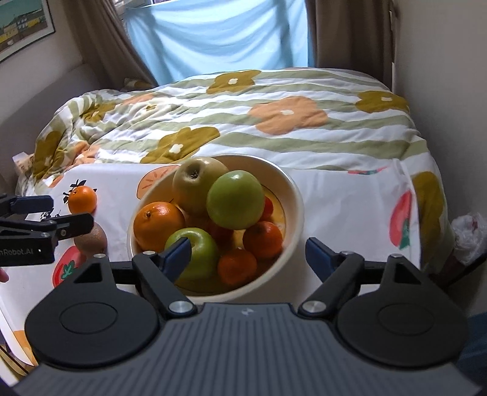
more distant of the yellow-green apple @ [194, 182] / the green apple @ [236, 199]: The yellow-green apple
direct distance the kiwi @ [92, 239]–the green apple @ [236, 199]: 21cm
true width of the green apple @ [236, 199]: 5cm
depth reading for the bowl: 23cm
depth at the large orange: 21cm
